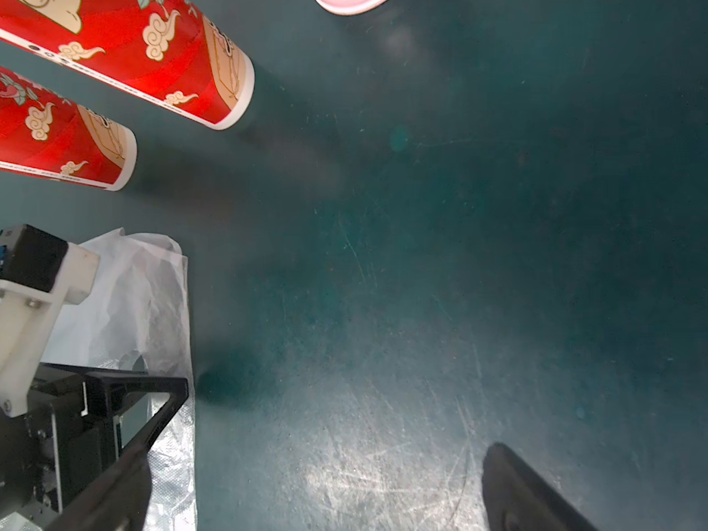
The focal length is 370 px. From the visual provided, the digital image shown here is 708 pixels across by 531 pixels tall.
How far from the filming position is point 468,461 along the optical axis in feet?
0.646

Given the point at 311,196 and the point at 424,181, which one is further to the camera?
the point at 311,196

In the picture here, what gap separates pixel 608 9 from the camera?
190mm

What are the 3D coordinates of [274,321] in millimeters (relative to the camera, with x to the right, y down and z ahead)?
(-55, 35, 251)

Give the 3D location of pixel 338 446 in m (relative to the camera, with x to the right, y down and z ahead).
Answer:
(-0.011, 0.100, 0.225)

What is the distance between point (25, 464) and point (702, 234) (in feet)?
1.062

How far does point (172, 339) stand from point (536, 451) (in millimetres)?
253

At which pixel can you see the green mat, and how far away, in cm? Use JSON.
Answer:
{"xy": [516, 221], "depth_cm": 19.8}

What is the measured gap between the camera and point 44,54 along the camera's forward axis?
179 mm

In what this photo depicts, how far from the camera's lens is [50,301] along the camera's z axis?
187 mm

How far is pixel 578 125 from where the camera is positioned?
0.626 feet

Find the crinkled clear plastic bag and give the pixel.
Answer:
(148, 290)

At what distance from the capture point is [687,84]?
17.6cm

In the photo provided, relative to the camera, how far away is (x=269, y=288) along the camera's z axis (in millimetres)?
255

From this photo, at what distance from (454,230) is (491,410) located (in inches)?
3.38

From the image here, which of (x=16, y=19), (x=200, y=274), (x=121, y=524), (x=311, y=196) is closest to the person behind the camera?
(x=121, y=524)

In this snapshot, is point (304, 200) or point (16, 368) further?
point (304, 200)

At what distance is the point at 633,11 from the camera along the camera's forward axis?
0.186m

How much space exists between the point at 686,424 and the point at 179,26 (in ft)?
1.027
